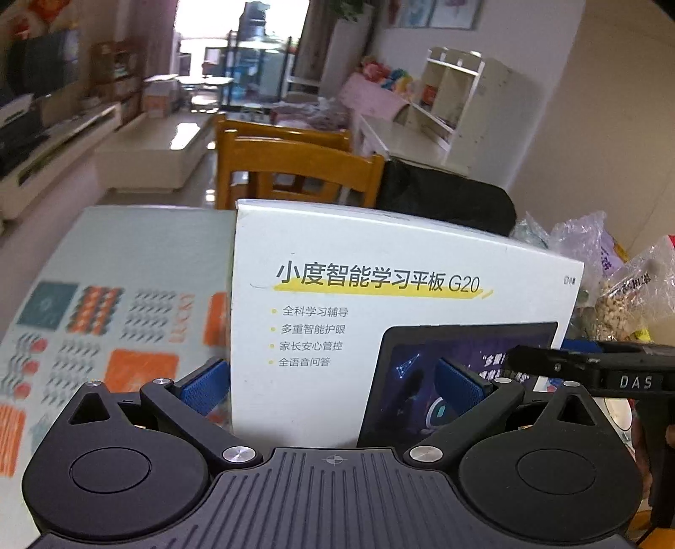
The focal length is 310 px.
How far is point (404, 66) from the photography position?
1997 mm

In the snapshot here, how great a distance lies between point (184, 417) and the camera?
0.070m

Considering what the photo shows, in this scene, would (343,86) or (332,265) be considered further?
(343,86)

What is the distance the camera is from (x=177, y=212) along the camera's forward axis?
23.21 inches

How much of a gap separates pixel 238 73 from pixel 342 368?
4.494m

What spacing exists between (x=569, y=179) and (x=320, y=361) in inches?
41.37

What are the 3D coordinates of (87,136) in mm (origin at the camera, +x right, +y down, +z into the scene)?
(-2296, -1420, 2009)

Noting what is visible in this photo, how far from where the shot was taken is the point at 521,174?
39.16 inches

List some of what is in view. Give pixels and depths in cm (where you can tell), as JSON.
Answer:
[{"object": "snack bags", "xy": [624, 287]}, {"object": "white tablet box", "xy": [379, 304], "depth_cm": 12.9}]

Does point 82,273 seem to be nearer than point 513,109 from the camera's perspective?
Yes

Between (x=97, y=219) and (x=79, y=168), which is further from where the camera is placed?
(x=79, y=168)

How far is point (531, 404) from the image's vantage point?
7.8cm

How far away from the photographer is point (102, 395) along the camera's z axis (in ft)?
0.236

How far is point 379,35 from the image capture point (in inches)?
98.90

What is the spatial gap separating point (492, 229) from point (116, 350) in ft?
3.134

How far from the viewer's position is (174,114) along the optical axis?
2185 mm

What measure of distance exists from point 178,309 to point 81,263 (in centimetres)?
23.7

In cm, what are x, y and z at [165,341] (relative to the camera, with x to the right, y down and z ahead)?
(-23.1, 7.2, 38.4)
